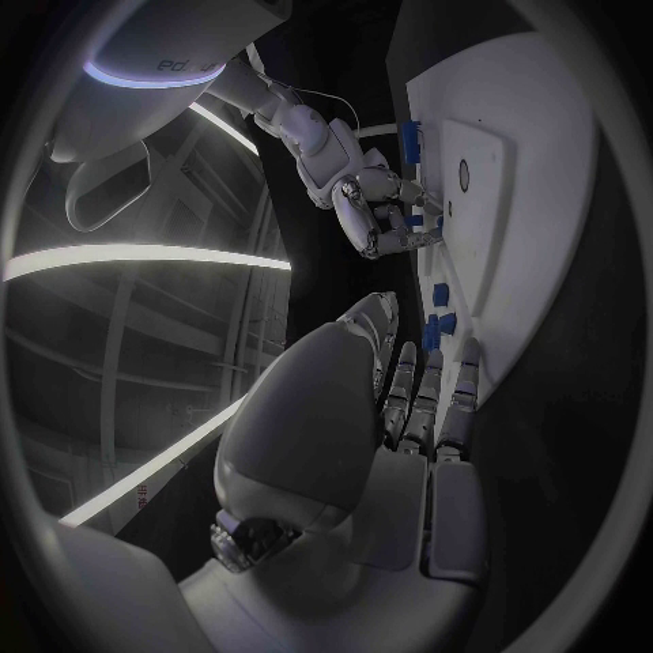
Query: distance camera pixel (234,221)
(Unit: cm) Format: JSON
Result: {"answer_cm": 259.6}
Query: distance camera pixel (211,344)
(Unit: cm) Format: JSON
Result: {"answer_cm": 239.5}
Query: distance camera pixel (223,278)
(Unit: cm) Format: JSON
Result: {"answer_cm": 259.7}
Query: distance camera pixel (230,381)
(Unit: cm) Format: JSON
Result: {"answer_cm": 260.4}
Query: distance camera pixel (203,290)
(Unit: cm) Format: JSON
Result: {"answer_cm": 228.7}
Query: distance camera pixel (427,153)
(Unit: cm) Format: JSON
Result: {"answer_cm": 16.6}
